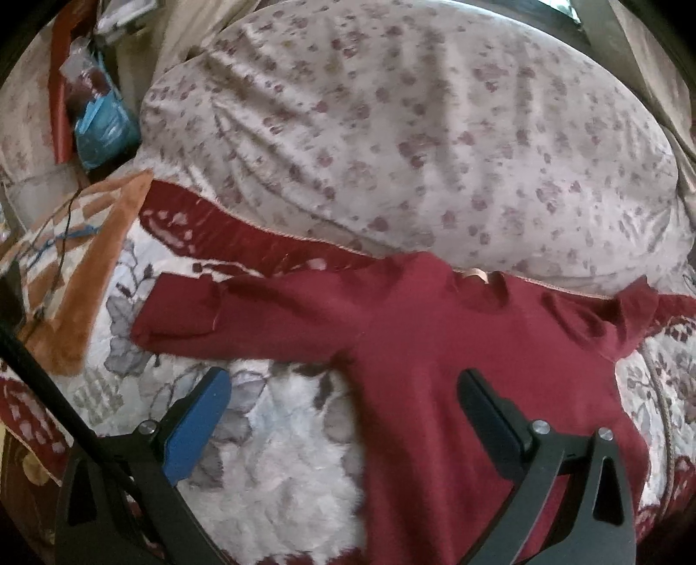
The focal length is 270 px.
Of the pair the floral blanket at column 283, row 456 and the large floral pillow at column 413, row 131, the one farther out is the large floral pillow.
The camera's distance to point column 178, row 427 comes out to 6.5 centimeters.
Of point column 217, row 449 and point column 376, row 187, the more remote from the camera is point column 376, row 187.
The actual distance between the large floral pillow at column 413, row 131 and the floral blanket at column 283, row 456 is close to 46.4 centimeters.
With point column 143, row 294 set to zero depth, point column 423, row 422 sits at -9.7 centimeters.
